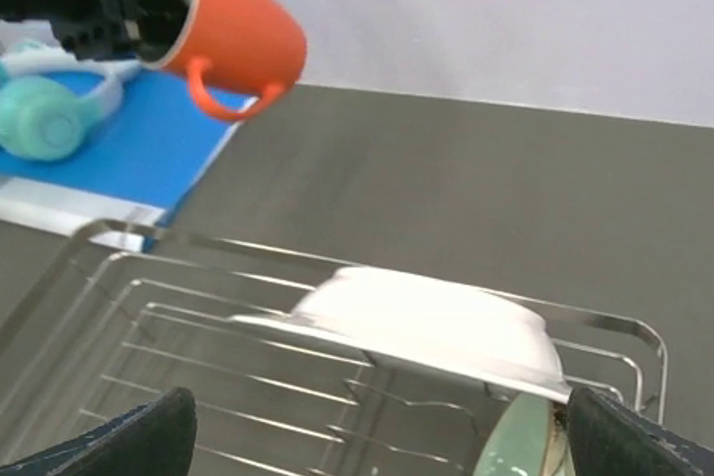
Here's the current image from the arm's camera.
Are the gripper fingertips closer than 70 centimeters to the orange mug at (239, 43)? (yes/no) yes
